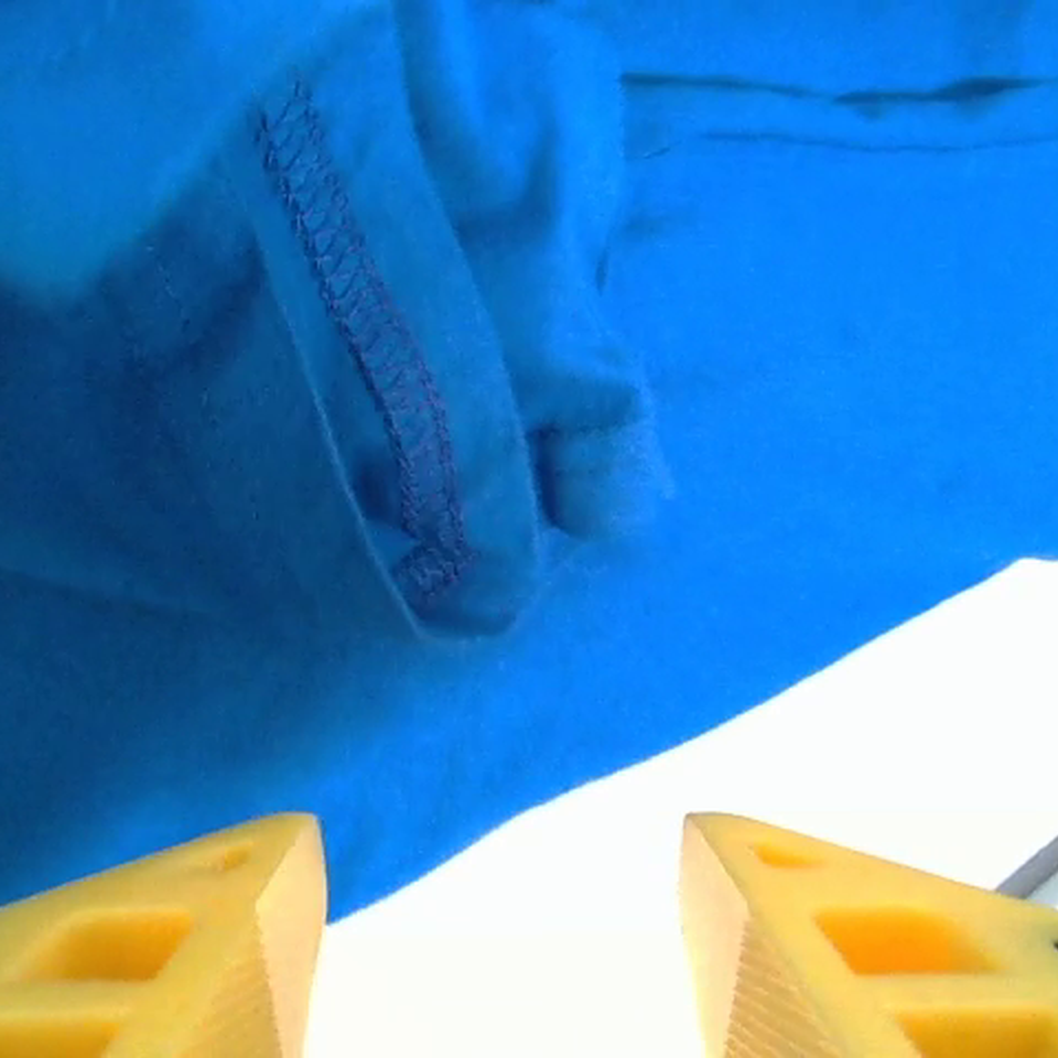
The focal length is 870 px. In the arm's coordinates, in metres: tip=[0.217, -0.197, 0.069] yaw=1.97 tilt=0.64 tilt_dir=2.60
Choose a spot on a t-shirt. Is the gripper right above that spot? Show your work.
T-shirt: pixel (858, 375)
Spot straight below the gripper: (346, 741)
Gap right in the picture ≈ 0.118 m
Gap up in the picture ≈ 0.058 m
Picture right, in the arm's axes = (cos(yaw), sin(yaw)) = (cos(1.97), sin(1.97)) = (-0.389, 0.921)
Picture up, in the arm's axes = (-sin(yaw), cos(yaw)) = (-0.921, -0.389)
Move = gap right · picture right + gap up · picture up = 0.118 · (-0.389, 0.921) + 0.058 · (-0.921, -0.389) = (-0.099, 0.086) m
Target = tip + move = (0.217, -0.197) + (-0.099, 0.086) = (0.118, -0.111) m
Length of the move = √((-0.099)² + 0.086²) = 0.131 m
Lined up (within 0.02 m)? 0.131 ≥ 0.02, so no
